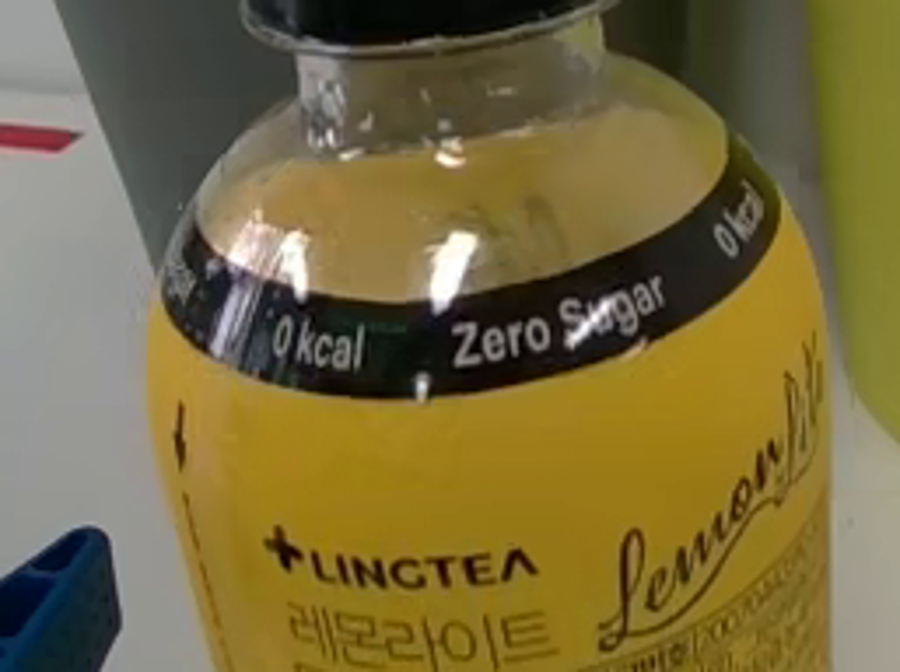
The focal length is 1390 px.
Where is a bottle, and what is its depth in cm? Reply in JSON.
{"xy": [509, 544], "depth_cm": 10.2}
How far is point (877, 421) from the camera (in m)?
0.353
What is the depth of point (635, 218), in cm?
10.7
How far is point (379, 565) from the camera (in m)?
0.103
